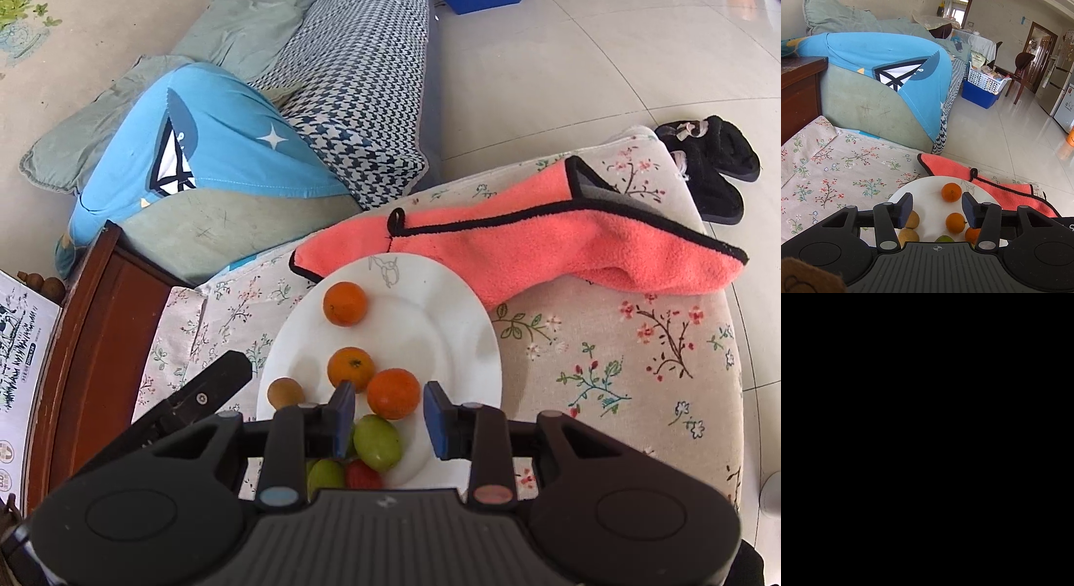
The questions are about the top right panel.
> How far from the camera would you say the white plate located at column 931, row 187 is?
A) 281 mm B) 132 mm C) 62 mm
A
> How far from the camera would you say the spot at pixel column 1061, row 54 is?
A) 3685 mm B) 1200 mm C) 2103 mm
C
> How far from the camera would you say the spot at pixel column 1053, row 194 is?
A) 441 mm B) 824 mm
B
> How far from the camera would you say the pink towel located at column 997, row 189 is?
A) 282 mm B) 164 mm C) 485 mm D) 835 mm
A
> How far from the camera would you say the spot at pixel column 1008, row 162 is?
A) 984 mm B) 474 mm
A
> How far from the camera would you say the spot at pixel column 905, row 32 is?
A) 1020 mm B) 606 mm C) 359 mm D) 213 mm
A
